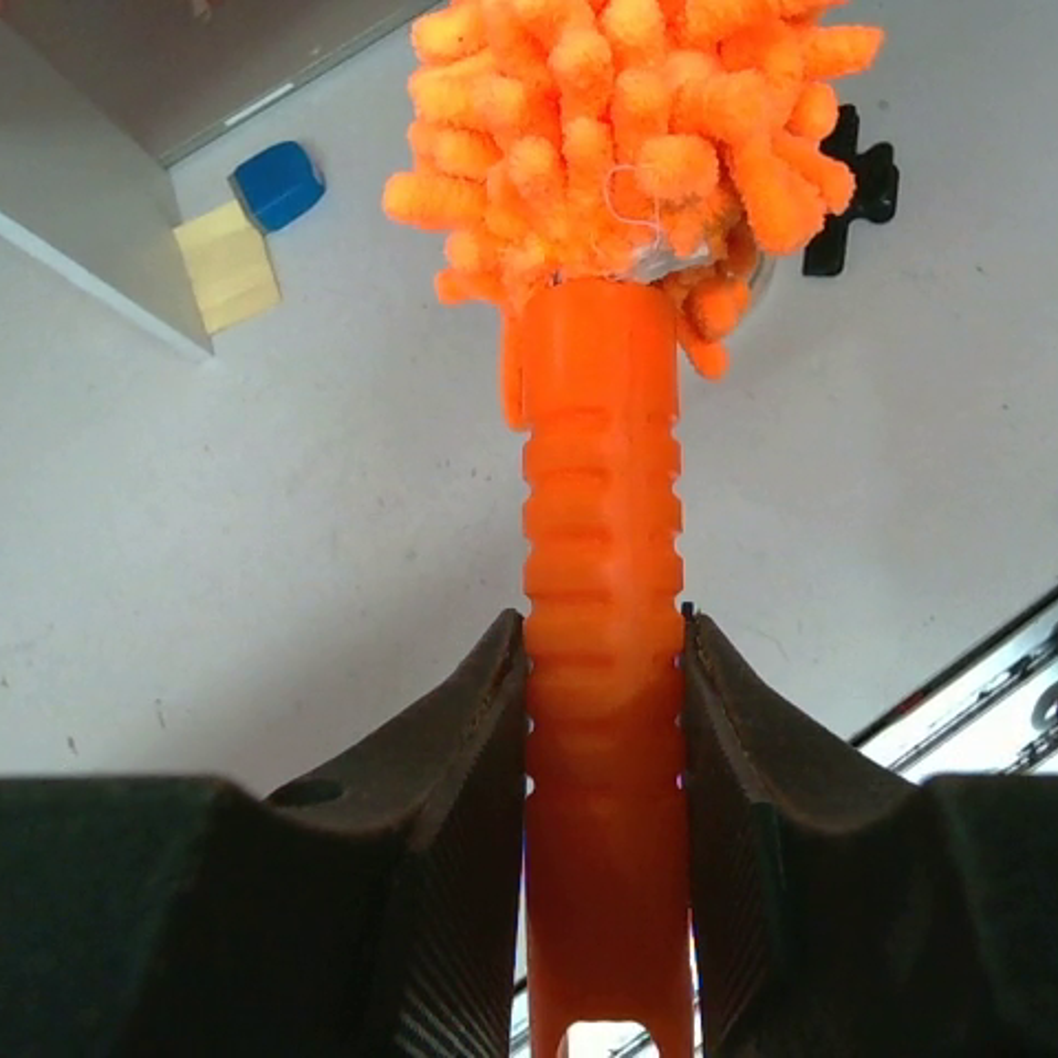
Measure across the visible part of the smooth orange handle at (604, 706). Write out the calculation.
Real size ≈ 10.9 cm
Opposite edges: (591, 280), (614, 1018)
Apparent size = √((614 - 591)² + (1018 - 280)²) = 738 px
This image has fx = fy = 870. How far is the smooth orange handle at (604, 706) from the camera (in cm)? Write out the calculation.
Distance = focal length × real size / apparent size = 870 × 10.9 / 738 = 12.8 cm
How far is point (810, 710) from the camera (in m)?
0.397
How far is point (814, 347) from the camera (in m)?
0.440
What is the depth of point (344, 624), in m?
0.456
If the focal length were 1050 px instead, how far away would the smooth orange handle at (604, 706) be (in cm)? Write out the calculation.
Distance = focal length × real size / apparent size = 1050 × 10.9 / 738 = 15.5 cm
